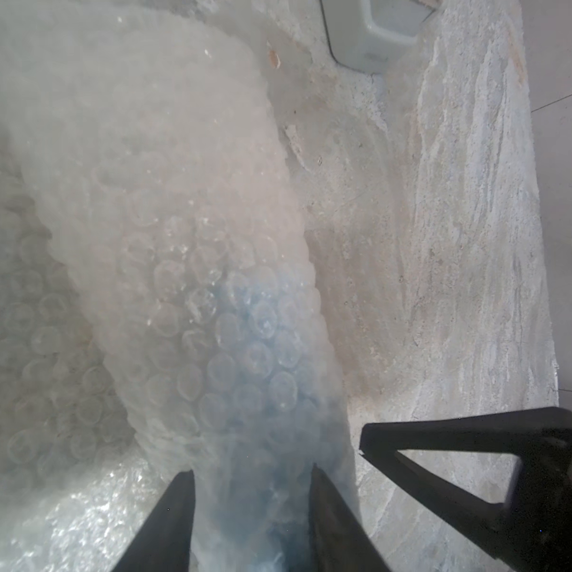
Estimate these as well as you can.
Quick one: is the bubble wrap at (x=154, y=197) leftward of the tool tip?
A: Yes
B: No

A

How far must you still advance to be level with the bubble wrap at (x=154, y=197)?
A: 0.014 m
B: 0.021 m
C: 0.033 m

C

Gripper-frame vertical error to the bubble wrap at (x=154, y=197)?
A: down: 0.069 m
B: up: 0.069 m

B

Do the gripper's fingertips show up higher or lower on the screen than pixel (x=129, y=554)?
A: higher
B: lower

A

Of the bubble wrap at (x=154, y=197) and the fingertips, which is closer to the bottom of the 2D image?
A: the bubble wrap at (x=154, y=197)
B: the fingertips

B

